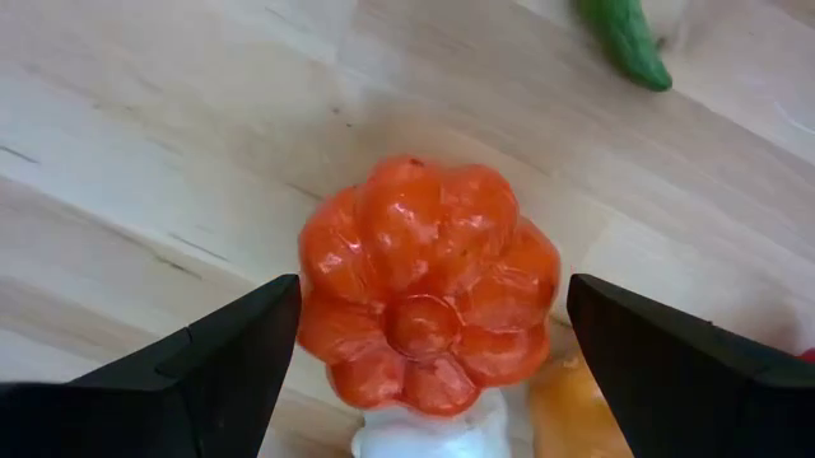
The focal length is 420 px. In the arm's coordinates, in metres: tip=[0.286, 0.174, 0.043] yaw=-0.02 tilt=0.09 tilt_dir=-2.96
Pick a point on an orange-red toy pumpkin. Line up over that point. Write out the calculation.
Orange-red toy pumpkin: at (427, 299)
Where the gripper would land: (445, 296)
Error right in the image ≈ -0.005 m
Error up in the image ≈ 0.004 m
Image right, in the arm's axes = (cos(yaw), sin(yaw)) = (cos(-0.02), sin(-0.02)) = (1.000, -0.020)
Image up, in the arm's axes = (-sin(yaw), cos(yaw)) = (0.020, 1.000)
Move = error right * image right + error up * image up = -0.005 * (1.000, -0.020) + 0.004 * (0.020, 1.000) = (-0.005, 0.004) m
Target = tip + move = (0.286, 0.174) + (-0.005, 0.004) = (0.281, 0.178) m
Distance to move = sqrt((-0.005)^2 + 0.004^2) = 0.006 m
Lined up before moving (within 0.02 m)? 0.006 < 0.02, so yes
